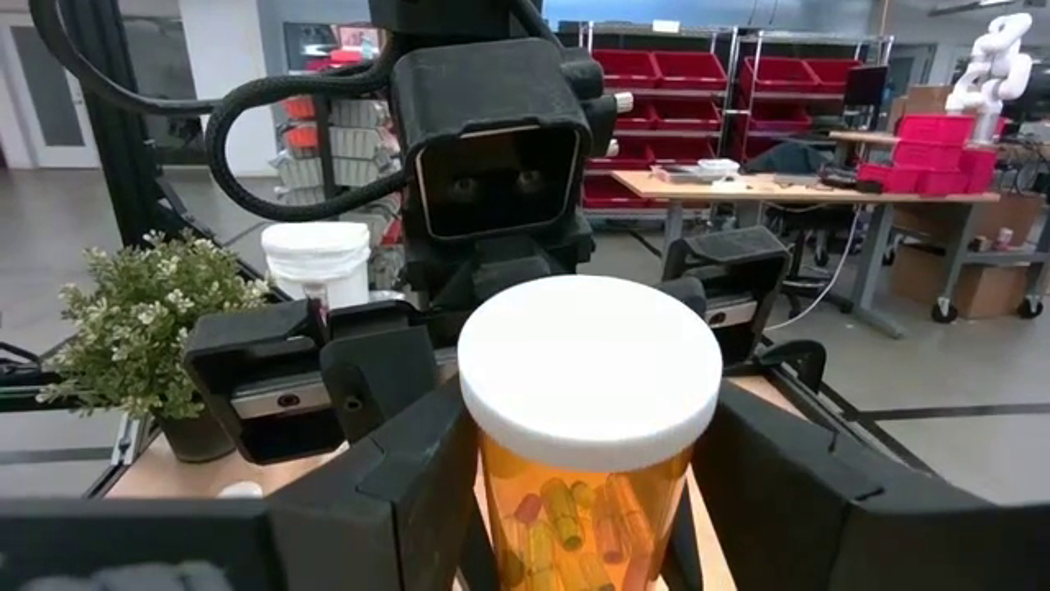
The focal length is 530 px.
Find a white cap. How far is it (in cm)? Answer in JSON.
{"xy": [593, 355], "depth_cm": 9.0}
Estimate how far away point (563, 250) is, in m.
0.172
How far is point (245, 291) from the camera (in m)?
0.480
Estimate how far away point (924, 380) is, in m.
2.377
